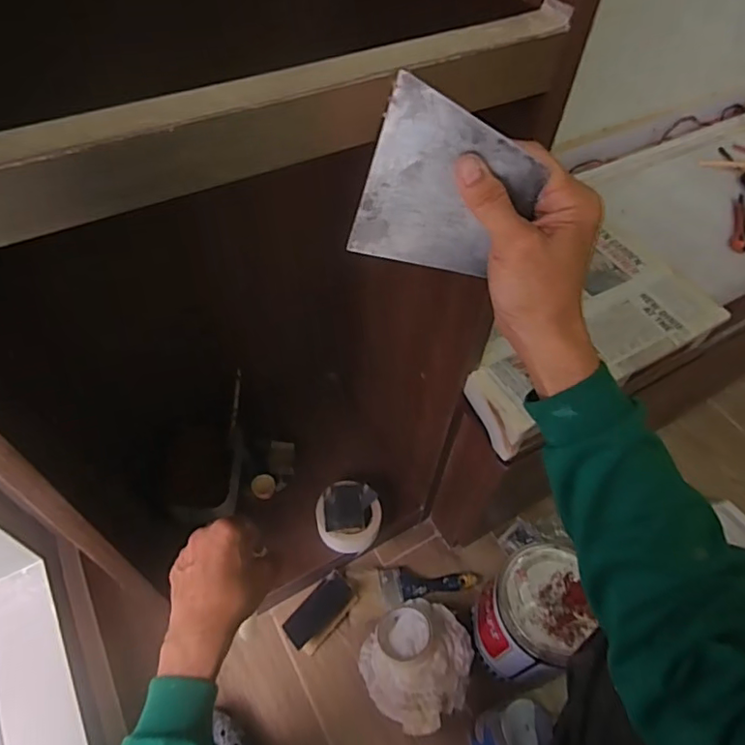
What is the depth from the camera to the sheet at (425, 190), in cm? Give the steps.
Edge pixels: (410, 72), (357, 254)
Real span across the line of sight ≈ 11.4 cm
Span in pixels = √((410 - 357)² + (254 - 72)²) = 190 px
Focal length ≈ 550 px
Distance = focal length · real span / span in pixels = 550 · 11.4 / 190 = 33.0 cm
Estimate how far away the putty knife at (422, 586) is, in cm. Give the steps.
Edge pixels: (380, 587), (479, 579)
Real span across the line of sight ≈ 16.9 cm
Span in pixels = √((479 - 380)² + (587 - 579)²) = 99 px
Distance = focal length · real span / span in pixels = 550 · 16.9 / 99 = 93.9 cm
